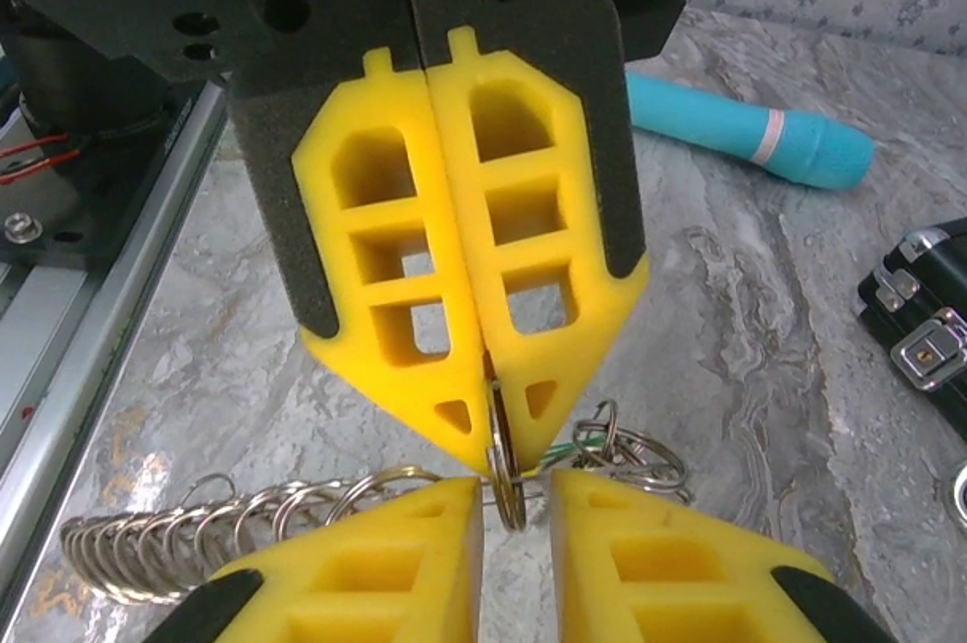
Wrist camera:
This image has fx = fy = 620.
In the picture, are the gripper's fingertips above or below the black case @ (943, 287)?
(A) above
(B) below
B
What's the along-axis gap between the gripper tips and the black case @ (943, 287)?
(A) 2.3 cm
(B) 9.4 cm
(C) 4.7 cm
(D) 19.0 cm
D
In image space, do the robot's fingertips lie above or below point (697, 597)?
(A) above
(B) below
A
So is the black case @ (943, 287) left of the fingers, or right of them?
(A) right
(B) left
A
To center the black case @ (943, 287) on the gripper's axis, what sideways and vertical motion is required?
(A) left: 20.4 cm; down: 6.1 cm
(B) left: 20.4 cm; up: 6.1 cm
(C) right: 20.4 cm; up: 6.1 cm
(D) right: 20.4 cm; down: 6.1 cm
D
